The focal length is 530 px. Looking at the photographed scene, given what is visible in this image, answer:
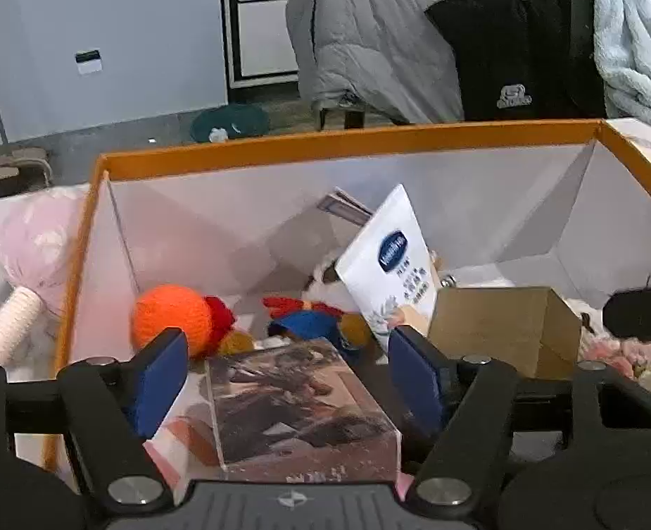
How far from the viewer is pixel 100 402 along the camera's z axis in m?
0.083

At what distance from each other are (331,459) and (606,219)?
241 mm

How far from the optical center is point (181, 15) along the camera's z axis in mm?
1521

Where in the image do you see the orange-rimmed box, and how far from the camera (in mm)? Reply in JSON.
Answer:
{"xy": [348, 142], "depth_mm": 262}

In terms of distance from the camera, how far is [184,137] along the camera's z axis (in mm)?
1713

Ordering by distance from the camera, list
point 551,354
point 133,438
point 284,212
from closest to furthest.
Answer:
point 133,438 < point 551,354 < point 284,212

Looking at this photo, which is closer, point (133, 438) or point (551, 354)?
point (133, 438)

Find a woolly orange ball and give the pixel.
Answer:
[172,314]

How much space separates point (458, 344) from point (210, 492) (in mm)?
182

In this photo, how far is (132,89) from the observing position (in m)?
1.649

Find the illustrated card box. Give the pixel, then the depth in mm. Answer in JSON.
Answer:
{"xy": [302, 410], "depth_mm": 178}

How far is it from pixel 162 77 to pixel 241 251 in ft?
5.196

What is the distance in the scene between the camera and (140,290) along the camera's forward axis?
301 mm

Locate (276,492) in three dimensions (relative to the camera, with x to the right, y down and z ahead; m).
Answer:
(-0.006, 0.030, 0.064)

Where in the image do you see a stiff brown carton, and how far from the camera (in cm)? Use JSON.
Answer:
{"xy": [502, 329], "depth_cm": 21.9}

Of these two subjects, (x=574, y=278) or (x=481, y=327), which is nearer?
(x=481, y=327)

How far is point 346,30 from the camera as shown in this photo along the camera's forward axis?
2.515 ft

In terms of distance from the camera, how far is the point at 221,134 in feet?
5.684

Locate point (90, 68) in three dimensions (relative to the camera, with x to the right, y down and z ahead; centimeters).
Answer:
(-78.1, -64.2, 153.6)

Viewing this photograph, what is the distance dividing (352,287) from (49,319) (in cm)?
19.2

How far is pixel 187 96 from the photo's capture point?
1747 millimetres
